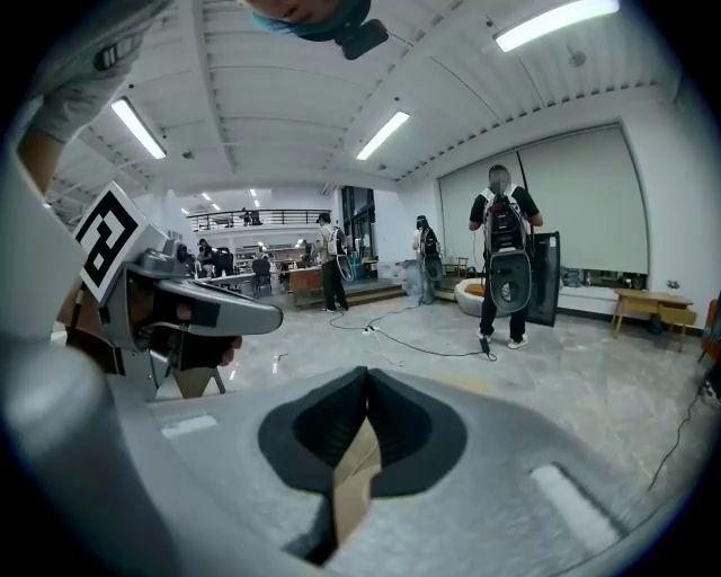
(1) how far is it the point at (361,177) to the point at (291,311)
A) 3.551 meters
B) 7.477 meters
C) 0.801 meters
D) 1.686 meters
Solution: A
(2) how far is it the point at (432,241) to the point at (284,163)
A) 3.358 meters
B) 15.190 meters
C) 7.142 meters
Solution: A
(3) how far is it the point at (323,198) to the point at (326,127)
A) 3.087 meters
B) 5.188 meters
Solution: B
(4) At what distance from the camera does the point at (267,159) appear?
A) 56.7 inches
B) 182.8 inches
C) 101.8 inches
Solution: C
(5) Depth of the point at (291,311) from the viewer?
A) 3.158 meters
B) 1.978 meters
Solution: A
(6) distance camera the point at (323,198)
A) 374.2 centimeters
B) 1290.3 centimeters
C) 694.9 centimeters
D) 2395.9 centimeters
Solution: C
